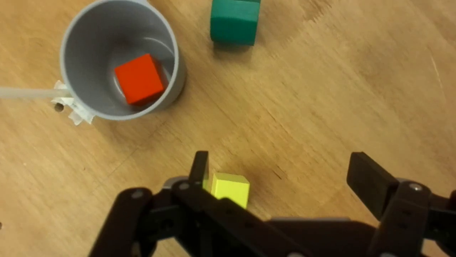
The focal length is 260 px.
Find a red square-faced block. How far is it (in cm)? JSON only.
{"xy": [138, 73], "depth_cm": 21.2}
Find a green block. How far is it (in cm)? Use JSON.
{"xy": [235, 13], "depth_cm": 20.2}
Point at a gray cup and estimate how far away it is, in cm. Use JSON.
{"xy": [119, 29], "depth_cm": 22.0}
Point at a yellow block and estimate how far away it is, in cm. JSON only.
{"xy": [230, 185], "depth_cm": 21.4}
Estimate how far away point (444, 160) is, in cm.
23.7
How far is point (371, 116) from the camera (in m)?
0.238
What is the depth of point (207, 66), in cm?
24.3
